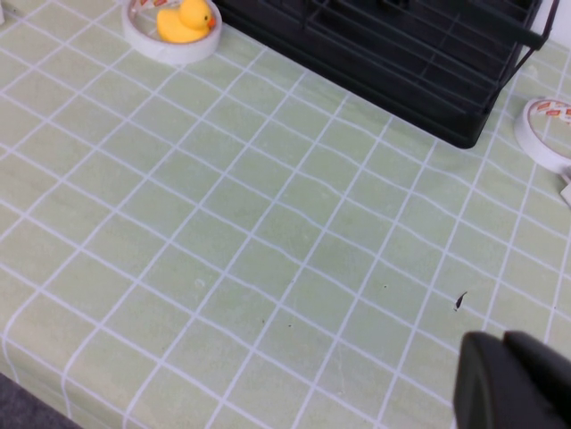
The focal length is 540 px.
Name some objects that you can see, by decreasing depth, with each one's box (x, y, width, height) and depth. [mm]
1. black dish rack: [215, 0, 344, 148], 528 mm
2. white tape roll: [514, 98, 57, 77], 527 mm
3. yellow rubber duck: [157, 0, 59, 44], 494 mm
4. white tape roll: [121, 0, 101, 65], 492 mm

